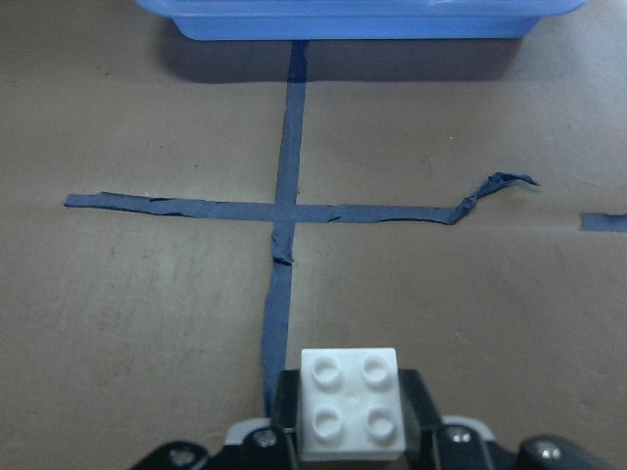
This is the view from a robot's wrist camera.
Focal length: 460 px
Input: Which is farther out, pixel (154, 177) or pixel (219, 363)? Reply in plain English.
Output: Of pixel (154, 177) and pixel (219, 363), the one with the larger depth is pixel (154, 177).
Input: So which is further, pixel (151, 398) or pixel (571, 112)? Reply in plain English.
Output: In terms of distance to the camera, between pixel (151, 398) and pixel (571, 112) the larger belongs to pixel (571, 112).
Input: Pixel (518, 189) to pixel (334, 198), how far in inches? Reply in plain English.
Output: Between pixel (518, 189) and pixel (334, 198), the distance is 3.5 inches.
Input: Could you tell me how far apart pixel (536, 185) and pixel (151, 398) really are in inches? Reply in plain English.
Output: From pixel (536, 185) to pixel (151, 398) it is 7.6 inches.
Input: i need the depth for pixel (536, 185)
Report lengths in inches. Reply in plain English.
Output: The depth of pixel (536, 185) is 8.7 inches.
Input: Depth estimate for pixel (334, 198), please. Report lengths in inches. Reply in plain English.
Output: The depth at pixel (334, 198) is 8.5 inches.
